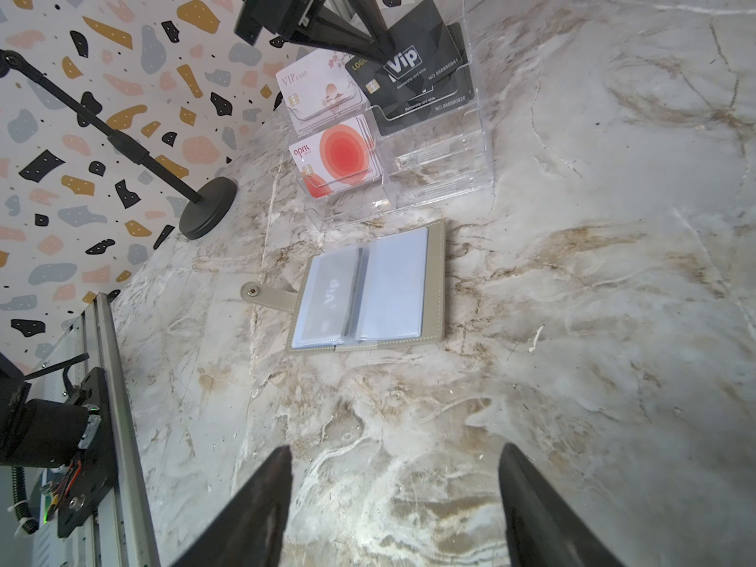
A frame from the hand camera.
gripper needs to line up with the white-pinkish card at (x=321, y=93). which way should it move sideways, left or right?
left

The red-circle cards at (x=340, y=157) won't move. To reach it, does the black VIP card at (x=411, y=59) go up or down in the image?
down

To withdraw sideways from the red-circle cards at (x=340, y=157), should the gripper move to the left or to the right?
right

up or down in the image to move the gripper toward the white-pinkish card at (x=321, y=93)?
up

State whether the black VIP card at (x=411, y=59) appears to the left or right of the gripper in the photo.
right

